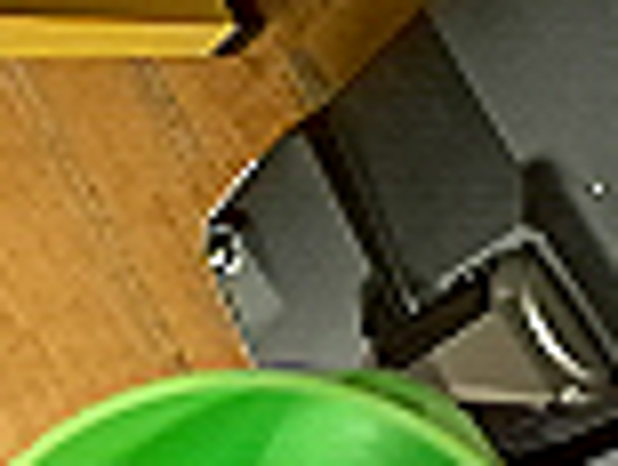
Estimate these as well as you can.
Operator: Estimate the distance that separates pixel (517,188) and pixel (573,309). (Unit: centimeters) A rough figure will do. Number only.
Robot: 12
Operator: What's the depth of pixel (549,204) in this frame? (Unit: centimeters) A rough figure will do. Number only.
Robot: 54
Operator: Give the depth of pixel (557,381) relative to the camera. (Unit: centimeters) A rough figure will do. Number only.
Robot: 47
Operator: What's the as-the-crow-flies distance from pixel (220,4) to pixel (381,261)? (Unit: centimeters) A rough figure will do. Number only.
Robot: 53
Operator: How far from the camera would you say pixel (220,4) is? (Unit: centimeters) A rough figure will do. Number only.
Robot: 104
Operator: What distance is pixel (381,261) from the camera at? (Unit: centimeters) A rough figure will do. Number only.
Robot: 70
Operator: Compute the depth of pixel (573,309) in camera coordinates. (Unit: centimeters) A rough figure will do. Number only.
Robot: 51
